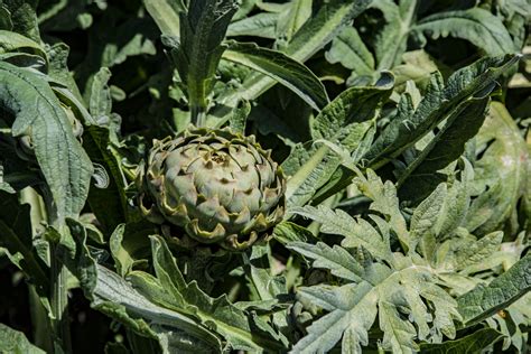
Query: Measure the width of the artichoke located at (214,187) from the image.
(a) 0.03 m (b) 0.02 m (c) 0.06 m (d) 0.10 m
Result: d
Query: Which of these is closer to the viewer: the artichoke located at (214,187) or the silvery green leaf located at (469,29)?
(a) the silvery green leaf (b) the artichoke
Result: b
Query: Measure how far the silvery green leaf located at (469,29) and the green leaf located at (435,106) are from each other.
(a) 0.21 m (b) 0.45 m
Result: a
